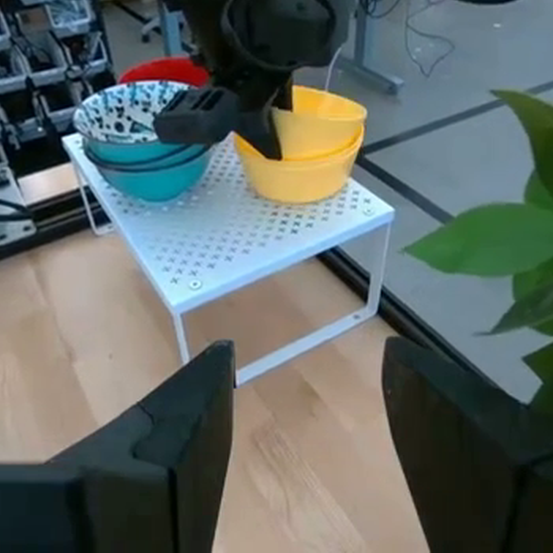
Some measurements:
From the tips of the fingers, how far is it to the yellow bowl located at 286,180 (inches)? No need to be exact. 13 inches
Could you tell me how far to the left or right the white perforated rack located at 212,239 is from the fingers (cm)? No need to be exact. left: 5 centimeters
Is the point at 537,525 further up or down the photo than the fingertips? down
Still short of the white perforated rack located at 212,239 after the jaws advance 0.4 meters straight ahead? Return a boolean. false
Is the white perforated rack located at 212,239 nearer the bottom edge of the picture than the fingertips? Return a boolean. false
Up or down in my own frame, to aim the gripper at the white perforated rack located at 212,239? down
